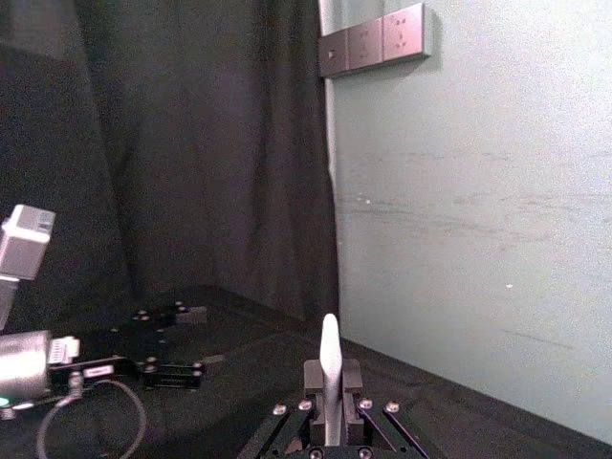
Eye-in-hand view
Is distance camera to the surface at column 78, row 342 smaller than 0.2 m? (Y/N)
N

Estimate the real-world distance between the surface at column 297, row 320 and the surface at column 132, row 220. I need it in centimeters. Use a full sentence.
The distance from the surface at column 297, row 320 to the surface at column 132, row 220 is 40.6 cm.

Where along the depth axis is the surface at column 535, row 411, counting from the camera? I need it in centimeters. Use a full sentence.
The camera sees the surface at column 535, row 411 at a depth of 70.6 cm.

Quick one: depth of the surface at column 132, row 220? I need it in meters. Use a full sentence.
The camera is separated from the surface at column 132, row 220 by 0.784 m.

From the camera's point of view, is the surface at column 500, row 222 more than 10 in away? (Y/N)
Y

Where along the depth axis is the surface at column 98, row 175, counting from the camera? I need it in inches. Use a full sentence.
The distance between the lens and the surface at column 98, row 175 is 28.6 in.

